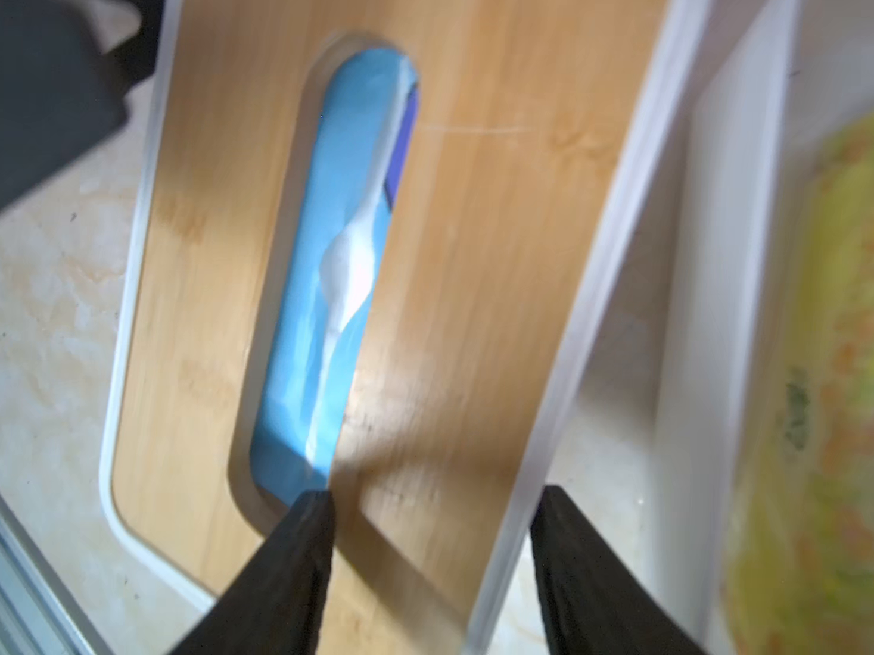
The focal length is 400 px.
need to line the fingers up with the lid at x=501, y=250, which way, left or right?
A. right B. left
A. right
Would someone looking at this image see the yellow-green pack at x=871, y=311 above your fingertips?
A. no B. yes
B. yes
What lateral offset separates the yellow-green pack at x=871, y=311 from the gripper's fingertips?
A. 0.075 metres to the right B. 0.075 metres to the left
A. 0.075 metres to the right
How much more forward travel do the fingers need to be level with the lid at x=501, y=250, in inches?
0.5 inches
